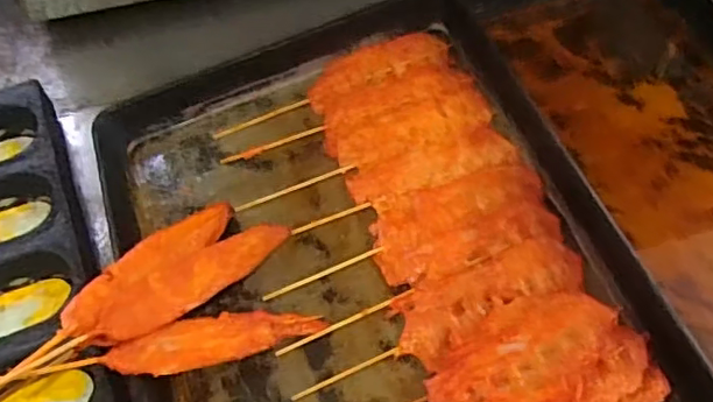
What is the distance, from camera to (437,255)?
0.60 m

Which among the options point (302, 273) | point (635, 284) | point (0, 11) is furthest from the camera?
point (0, 11)

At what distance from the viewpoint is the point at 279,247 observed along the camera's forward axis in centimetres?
63.0

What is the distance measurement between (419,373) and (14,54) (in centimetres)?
64.9

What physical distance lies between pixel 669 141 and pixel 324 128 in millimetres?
369

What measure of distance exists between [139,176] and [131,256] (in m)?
0.15

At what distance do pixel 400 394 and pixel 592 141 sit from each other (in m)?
0.36

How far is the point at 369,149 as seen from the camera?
66.2cm

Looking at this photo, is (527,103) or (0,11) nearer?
(527,103)

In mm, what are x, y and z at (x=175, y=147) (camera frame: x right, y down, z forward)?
(-190, -56, 712)

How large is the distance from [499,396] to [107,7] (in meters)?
0.70

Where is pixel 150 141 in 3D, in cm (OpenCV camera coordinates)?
(-21.9, -6.3, 72.4)

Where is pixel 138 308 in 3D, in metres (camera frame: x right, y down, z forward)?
(-0.174, 0.085, 0.541)

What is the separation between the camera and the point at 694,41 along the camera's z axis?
2.593 ft

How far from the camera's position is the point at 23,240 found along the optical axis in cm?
62.2

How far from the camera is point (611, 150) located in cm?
71.5

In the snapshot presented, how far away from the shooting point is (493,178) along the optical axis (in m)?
0.62

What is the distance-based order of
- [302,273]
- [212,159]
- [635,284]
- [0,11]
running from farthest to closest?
[0,11] > [212,159] > [302,273] > [635,284]

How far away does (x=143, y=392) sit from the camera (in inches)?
21.15

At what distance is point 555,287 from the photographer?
1.836 feet

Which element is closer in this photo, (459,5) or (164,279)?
(164,279)

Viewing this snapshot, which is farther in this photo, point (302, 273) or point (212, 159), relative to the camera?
point (212, 159)

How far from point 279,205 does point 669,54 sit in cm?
49.8
